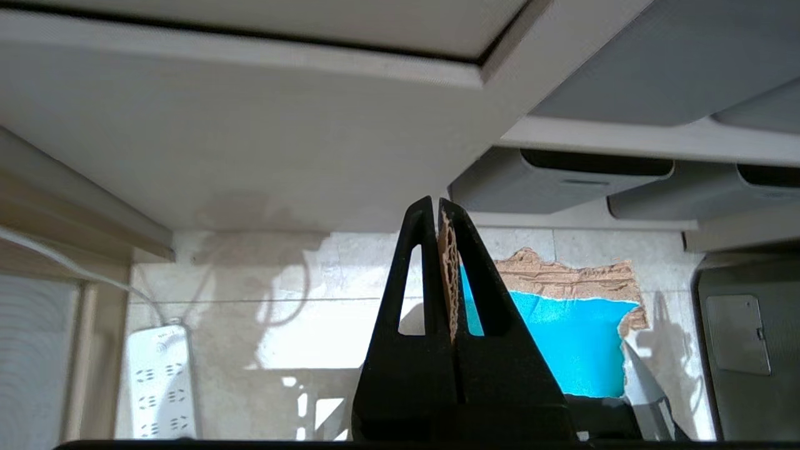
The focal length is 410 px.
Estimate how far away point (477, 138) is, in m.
0.38
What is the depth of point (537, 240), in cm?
90.2
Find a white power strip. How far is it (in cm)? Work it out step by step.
Position in the image: (159, 374)
Opposite edges: (128, 384), (192, 379)
Apparent size = √((192 - 128)² + (384 - 379)²) = 64 px
True size ≈ 10.0 cm
Distance = focal length · true size / apparent size = 410 · 10.0 / 64 = 64.1 cm
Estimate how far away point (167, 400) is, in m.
0.67
